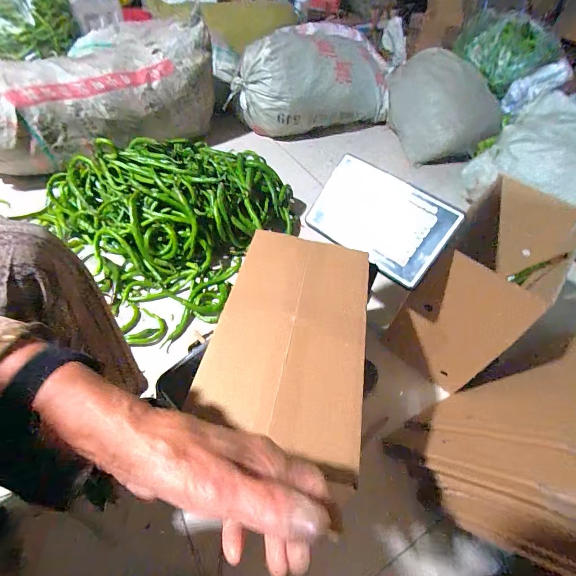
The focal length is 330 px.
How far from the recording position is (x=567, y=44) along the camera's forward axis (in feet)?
5.094

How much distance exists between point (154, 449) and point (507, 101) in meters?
2.152

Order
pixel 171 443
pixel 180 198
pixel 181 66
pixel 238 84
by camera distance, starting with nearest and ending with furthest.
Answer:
pixel 171 443
pixel 180 198
pixel 181 66
pixel 238 84

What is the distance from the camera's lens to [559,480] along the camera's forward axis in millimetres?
491

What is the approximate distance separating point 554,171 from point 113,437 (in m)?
1.377

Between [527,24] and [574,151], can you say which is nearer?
[574,151]

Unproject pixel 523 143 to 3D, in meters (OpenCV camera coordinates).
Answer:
(0.768, -0.470, 1.079)

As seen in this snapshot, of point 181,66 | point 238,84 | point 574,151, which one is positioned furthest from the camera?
point 238,84

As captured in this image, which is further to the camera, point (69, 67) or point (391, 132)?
point (391, 132)

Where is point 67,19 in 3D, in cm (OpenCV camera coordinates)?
(-96.1, -117.4, 144.5)

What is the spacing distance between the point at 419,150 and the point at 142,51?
3.839ft

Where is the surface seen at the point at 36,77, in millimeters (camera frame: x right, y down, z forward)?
(-760, -637, 1001)

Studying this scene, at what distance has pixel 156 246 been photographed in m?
0.855

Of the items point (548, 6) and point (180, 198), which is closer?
point (180, 198)

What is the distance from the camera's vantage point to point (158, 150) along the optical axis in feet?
3.073

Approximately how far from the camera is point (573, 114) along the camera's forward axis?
1078mm

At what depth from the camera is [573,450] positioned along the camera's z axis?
0.512 metres

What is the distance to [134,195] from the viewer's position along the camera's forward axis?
2.777 feet

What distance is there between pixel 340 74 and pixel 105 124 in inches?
39.17

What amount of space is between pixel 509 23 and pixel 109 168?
187.2cm

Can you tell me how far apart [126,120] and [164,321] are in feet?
2.446

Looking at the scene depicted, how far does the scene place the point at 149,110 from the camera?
3.730 feet

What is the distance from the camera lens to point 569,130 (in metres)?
1.009
